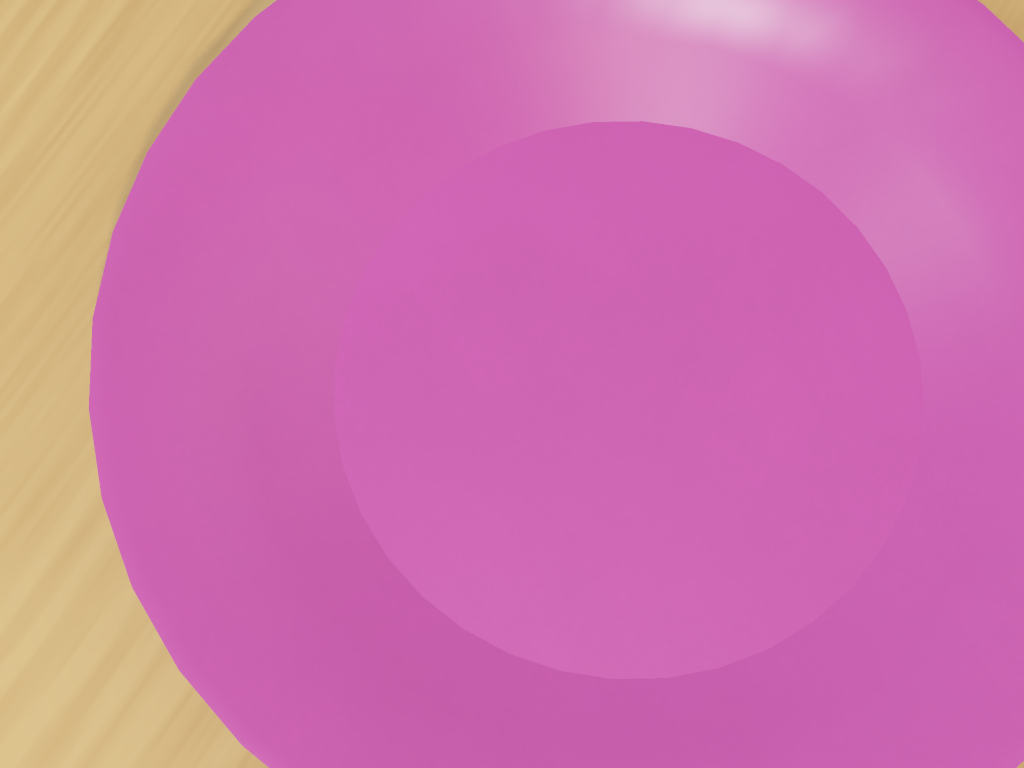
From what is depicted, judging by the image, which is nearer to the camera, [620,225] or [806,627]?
[806,627]

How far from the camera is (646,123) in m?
0.40

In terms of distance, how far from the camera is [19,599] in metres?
0.37

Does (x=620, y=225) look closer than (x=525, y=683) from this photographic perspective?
No

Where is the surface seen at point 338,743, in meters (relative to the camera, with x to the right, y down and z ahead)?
(-0.027, 0.056, 0.348)

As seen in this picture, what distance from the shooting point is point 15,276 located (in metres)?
0.39

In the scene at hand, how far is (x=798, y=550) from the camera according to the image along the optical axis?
0.37 meters

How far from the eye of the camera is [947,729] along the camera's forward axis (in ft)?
1.15

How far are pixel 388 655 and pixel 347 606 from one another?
0.01 meters

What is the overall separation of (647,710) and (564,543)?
3.2 cm

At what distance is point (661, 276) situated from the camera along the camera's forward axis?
0.39 m

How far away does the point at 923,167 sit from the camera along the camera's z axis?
0.39 m

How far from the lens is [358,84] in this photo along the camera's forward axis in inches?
15.39

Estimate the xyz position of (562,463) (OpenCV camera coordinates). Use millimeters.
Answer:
(9, 14, 378)

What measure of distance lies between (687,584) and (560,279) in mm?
59

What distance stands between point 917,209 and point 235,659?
142 mm

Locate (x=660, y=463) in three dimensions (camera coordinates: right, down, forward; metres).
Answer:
(0.025, 0.014, 0.378)

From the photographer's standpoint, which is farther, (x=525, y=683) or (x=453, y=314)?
(x=453, y=314)

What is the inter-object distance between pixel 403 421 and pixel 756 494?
0.202ft

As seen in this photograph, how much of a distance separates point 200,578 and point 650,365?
0.09 meters

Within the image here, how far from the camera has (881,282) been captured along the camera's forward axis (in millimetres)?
390
